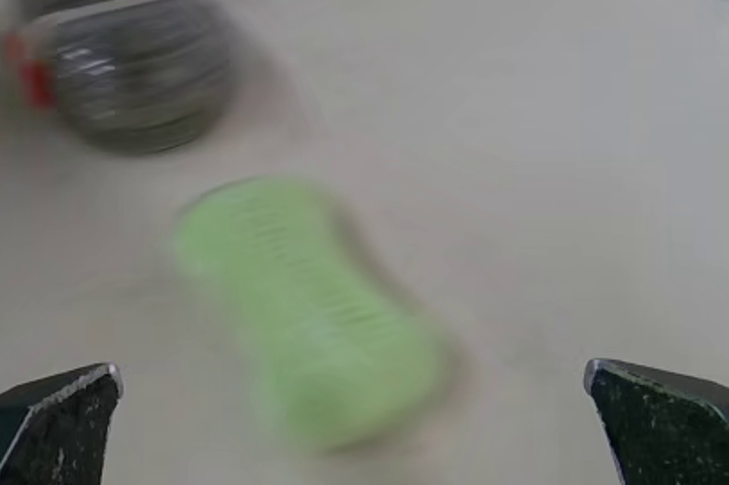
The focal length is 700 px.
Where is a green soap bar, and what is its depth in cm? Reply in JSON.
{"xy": [348, 362], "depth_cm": 18.5}
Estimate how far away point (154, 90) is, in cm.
24.4
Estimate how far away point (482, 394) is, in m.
0.20
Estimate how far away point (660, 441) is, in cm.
8.5
